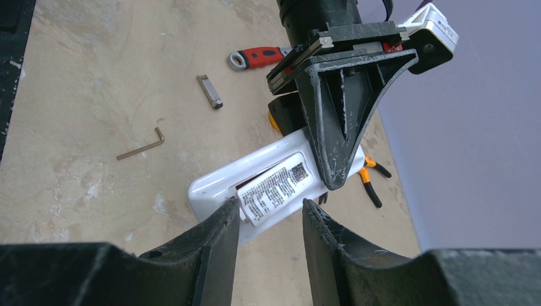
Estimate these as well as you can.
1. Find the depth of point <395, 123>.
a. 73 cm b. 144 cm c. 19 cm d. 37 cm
a
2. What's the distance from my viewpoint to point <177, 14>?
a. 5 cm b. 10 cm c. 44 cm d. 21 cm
c
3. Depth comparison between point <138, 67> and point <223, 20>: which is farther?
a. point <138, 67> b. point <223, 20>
b
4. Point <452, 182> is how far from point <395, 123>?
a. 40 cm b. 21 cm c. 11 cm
b
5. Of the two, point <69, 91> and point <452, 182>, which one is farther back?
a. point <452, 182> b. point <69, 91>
a
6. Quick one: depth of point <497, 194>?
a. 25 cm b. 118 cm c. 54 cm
c
